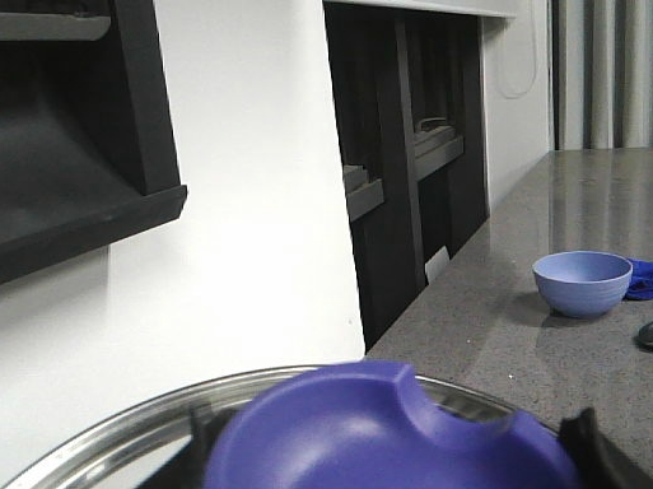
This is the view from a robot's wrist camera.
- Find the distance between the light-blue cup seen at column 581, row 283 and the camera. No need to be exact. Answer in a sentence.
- The depth of the light-blue cup seen at column 581, row 283 is 90 cm.
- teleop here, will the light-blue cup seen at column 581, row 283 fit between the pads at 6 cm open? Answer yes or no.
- no
